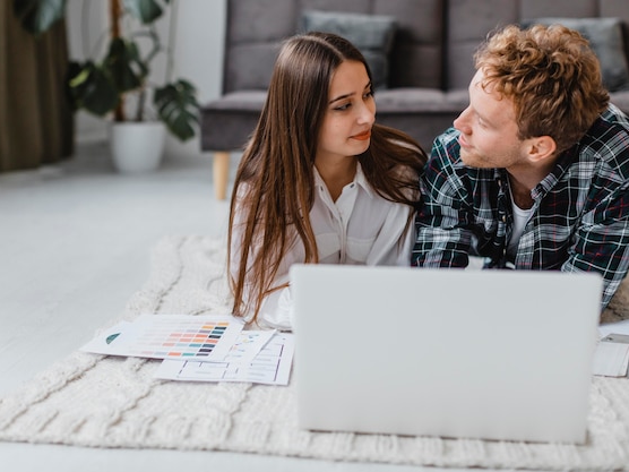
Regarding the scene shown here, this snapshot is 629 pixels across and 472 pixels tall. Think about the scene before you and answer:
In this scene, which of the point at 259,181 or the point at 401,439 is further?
the point at 259,181

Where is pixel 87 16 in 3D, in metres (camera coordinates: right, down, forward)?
(-1.14, -1.10, 4.16)

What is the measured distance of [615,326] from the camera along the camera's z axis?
65.5 inches

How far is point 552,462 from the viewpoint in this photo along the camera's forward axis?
1.14 meters

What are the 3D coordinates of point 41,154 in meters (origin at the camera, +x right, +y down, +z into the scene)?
(-1.23, -0.37, 3.72)

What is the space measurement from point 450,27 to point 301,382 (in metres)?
2.57

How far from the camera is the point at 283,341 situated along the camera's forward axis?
158cm

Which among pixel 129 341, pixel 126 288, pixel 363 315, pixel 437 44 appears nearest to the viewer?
pixel 363 315

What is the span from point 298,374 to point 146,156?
2.76m

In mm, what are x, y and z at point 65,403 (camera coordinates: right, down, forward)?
(-401, 269, 1330)

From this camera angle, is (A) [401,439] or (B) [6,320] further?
(B) [6,320]

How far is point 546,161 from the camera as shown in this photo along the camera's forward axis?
1616 millimetres

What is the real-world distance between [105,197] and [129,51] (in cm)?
75

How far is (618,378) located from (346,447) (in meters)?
0.55

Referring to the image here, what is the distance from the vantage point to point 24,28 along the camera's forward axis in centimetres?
345

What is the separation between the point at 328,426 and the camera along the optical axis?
4.00 ft

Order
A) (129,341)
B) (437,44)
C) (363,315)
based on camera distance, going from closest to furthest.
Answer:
1. (363,315)
2. (129,341)
3. (437,44)

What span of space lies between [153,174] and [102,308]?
191 cm

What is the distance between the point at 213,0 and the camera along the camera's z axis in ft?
13.3

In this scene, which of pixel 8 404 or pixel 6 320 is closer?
pixel 8 404

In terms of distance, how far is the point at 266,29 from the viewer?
3454 mm

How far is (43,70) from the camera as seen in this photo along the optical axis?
3712 mm

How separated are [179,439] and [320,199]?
27.7 inches
